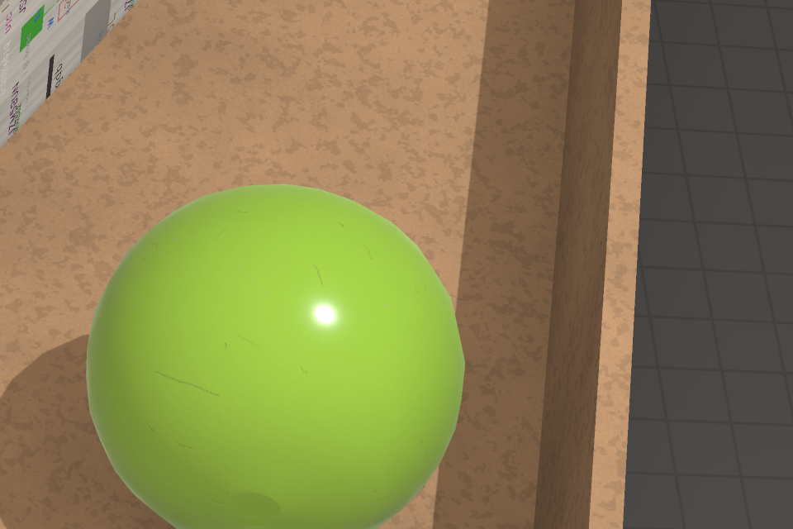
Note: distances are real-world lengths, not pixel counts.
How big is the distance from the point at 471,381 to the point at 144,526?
0.292 ft

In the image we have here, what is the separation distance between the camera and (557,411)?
64.8 centimetres

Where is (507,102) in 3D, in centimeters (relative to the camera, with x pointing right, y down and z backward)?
(2.8, -4.1, -73.8)

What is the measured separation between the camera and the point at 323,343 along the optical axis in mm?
581

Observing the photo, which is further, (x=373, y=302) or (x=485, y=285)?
(x=485, y=285)

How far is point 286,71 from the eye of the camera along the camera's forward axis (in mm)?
733

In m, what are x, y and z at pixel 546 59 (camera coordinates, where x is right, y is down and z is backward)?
(0.039, -0.053, -0.751)

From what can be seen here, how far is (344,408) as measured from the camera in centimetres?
58.3

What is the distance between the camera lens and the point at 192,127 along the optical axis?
2.346ft

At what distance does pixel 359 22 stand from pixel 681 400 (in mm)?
136

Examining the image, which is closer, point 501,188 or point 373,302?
point 373,302

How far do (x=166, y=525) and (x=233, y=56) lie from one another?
5.76 inches

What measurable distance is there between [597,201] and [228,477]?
11.2 cm

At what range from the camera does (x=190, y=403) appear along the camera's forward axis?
583 millimetres

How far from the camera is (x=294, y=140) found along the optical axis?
718mm

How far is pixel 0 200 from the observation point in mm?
690

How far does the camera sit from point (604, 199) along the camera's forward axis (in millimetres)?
632

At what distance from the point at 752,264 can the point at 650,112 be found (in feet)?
0.177

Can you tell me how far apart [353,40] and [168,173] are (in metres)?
0.069

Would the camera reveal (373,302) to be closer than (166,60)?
Yes

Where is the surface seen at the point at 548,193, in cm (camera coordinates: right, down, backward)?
(3.8, -1.8, -72.0)
